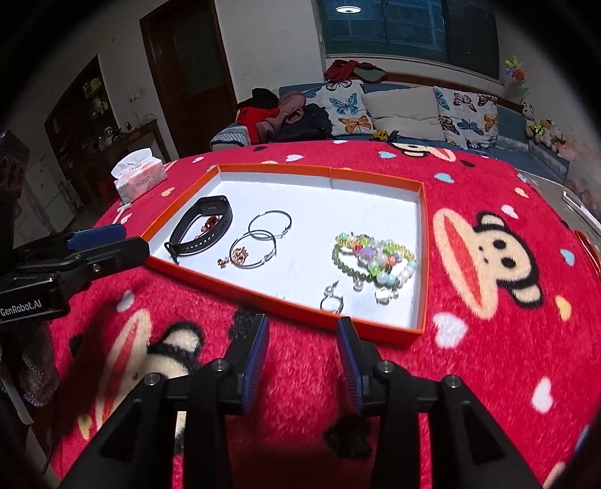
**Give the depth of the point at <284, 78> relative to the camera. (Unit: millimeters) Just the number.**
1483

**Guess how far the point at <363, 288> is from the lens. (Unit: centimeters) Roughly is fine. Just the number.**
19

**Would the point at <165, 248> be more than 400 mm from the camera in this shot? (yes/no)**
no

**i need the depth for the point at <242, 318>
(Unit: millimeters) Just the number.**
182

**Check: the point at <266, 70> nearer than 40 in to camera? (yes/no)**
no

